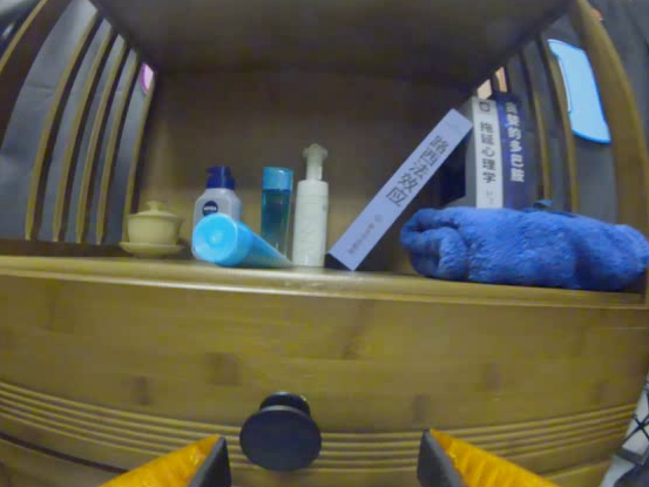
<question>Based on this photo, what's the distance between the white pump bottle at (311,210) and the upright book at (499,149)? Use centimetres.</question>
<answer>~25.6 cm.</answer>
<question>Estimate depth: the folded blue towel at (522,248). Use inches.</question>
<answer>~8.7 in.</answer>
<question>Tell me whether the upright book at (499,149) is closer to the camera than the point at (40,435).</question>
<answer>No.</answer>
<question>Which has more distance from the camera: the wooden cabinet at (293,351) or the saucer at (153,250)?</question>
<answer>The saucer.</answer>
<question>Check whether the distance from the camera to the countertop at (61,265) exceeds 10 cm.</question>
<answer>Yes.</answer>
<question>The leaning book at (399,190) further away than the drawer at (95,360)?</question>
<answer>Yes.</answer>
